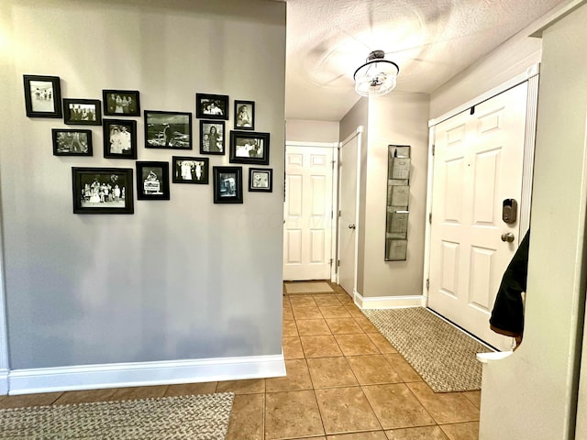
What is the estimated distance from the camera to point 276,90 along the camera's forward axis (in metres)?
1.49

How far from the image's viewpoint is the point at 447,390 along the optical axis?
4.75 feet

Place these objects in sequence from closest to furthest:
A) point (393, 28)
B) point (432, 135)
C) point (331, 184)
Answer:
1. point (393, 28)
2. point (432, 135)
3. point (331, 184)

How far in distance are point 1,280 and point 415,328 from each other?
293 cm

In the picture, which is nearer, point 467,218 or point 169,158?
point 169,158

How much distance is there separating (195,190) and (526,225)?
2.14 metres

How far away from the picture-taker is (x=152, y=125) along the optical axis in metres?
1.42

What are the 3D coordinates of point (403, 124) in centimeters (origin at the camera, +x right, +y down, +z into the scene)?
(114, -100, 255)

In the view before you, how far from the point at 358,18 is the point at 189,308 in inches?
83.7

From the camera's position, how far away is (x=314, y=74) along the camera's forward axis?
225cm

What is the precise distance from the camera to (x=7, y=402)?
133cm

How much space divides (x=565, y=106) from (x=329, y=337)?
194 cm

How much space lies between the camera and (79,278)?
1.43 m

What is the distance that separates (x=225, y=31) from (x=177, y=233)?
122 centimetres

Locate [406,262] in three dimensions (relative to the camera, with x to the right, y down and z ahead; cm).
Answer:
(122, 46, 263)

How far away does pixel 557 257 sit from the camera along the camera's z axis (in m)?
0.73

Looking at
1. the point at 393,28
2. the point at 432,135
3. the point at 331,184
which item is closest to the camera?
the point at 393,28

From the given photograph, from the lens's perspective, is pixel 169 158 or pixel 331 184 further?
pixel 331 184

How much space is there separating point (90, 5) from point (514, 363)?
2564 mm

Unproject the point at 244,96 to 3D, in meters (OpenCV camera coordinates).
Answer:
(-0.29, -0.74, 1.47)

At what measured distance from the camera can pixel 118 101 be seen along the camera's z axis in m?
1.39

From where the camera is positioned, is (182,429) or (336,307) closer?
(182,429)

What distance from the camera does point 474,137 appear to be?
6.66 ft
